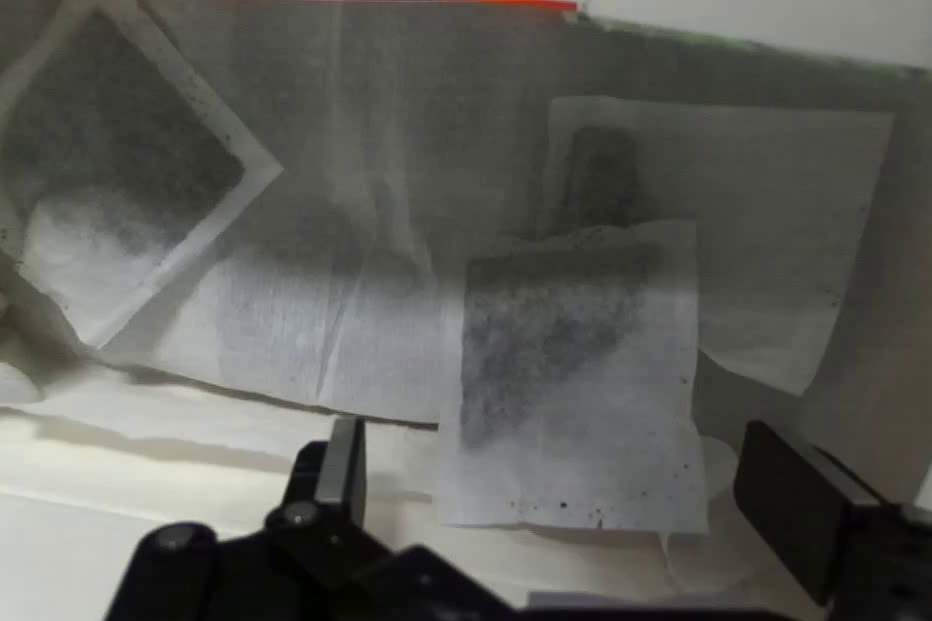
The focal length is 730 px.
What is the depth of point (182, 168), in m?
0.193
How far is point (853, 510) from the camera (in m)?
0.128
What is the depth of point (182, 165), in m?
0.193
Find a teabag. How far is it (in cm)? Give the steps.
Position in the image: (568, 331)
Endpoints: (444, 377), (693, 377)
Size in pixels = 693 - 444 = 249 px
Actual size ≈ 6.1 cm
Distance = focal length × actual size / size in pixels = 730 × 6.1 / 249 = 17.9 cm
